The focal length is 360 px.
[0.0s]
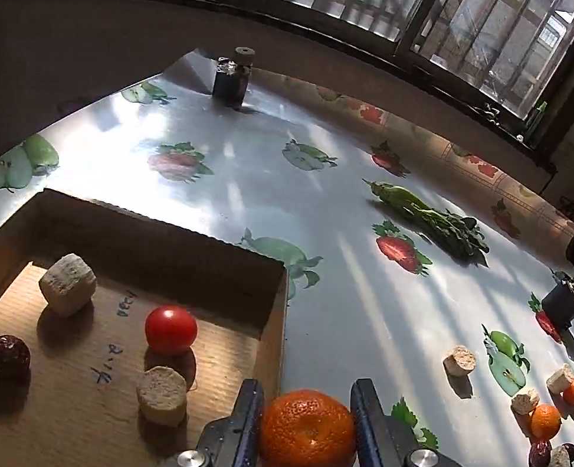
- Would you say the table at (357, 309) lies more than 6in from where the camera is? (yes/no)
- yes
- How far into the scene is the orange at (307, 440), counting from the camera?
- Estimated at 3.4in.
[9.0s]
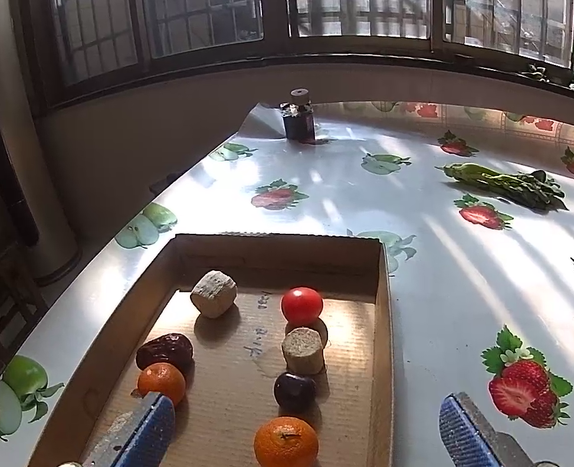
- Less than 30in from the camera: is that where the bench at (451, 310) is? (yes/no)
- yes
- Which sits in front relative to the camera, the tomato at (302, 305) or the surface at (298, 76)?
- The tomato at (302, 305) is nearer the lens.
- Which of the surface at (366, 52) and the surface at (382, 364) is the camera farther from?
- The surface at (366, 52) is the more distant one.
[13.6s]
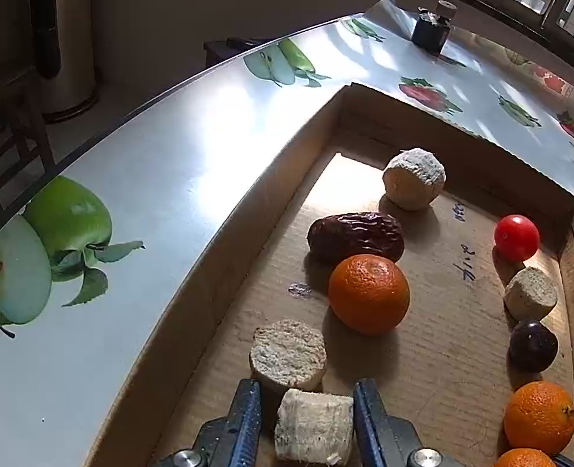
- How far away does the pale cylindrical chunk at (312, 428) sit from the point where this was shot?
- Maybe 3.9in.
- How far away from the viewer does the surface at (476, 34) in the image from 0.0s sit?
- 43.3in.
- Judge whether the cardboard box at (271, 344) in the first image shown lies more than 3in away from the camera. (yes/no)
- yes
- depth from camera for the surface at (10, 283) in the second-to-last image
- Approximately 51.7in.
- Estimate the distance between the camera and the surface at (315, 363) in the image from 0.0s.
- Depth: 9.5in.
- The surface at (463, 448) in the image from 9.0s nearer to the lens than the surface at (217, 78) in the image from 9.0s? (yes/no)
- yes
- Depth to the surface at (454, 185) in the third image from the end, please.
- Close to 24.9in.
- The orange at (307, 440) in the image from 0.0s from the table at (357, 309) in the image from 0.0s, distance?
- 8.6in or so.
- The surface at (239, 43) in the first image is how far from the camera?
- The depth is 45.1in.
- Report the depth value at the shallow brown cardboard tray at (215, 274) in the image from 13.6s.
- Roughly 5.1in.
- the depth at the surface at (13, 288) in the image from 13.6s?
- The camera is 4.8in from the surface at (13, 288) in the image from 13.6s.
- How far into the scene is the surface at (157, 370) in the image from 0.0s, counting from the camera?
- The surface at (157, 370) in the image from 0.0s sits about 6.9in away.
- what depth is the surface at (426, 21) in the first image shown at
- I'd say 43.9in.
